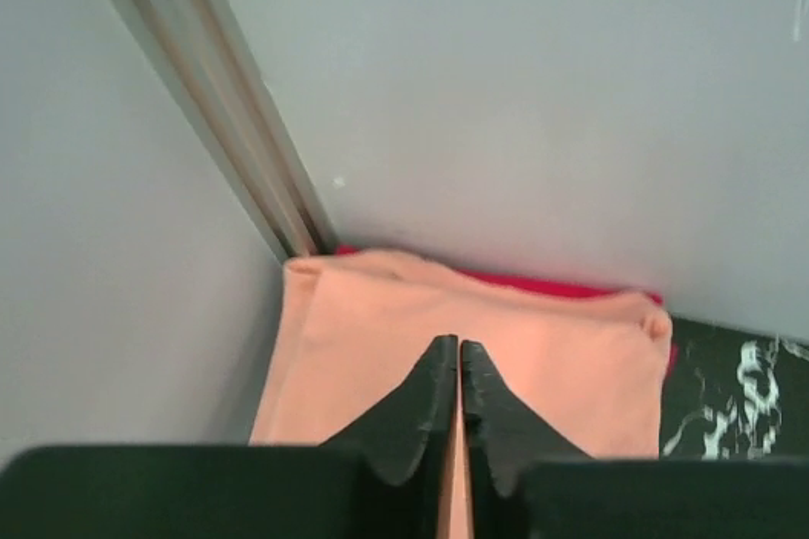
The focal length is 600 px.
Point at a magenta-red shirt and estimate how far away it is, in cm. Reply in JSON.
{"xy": [563, 288], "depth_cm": 39.8}
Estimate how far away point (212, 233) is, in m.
0.318
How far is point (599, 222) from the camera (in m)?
0.335
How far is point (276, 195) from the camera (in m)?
0.345
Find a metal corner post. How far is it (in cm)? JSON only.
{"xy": [203, 77], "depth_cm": 26.7}
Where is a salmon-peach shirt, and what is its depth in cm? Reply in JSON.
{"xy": [586, 368], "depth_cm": 35.5}
